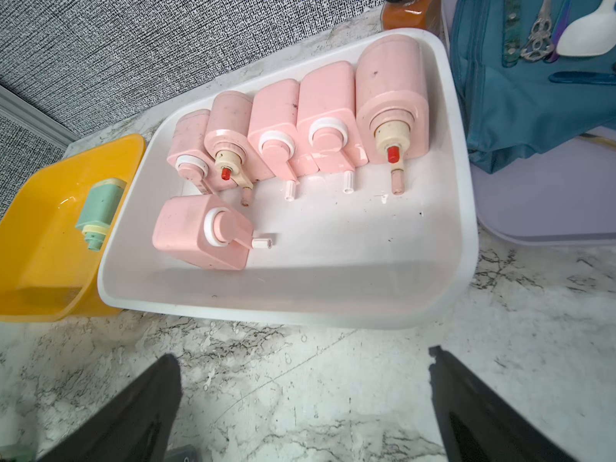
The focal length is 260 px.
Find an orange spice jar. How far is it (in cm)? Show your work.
Pixel: (399, 18)
Opposite edges: (381, 17), (441, 17)
Apparent size = 441 - 381 = 60 px
True size: about 5.7 cm
Depth = focal length * true size / apparent size = 260 * 5.7 / 60 = 24.7 cm
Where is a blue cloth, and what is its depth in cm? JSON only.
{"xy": [522, 112], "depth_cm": 20.0}
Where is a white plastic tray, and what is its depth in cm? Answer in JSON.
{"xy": [370, 258], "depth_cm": 23.8}
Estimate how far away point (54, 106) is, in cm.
68.1
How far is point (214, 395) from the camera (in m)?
0.251
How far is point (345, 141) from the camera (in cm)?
23.9
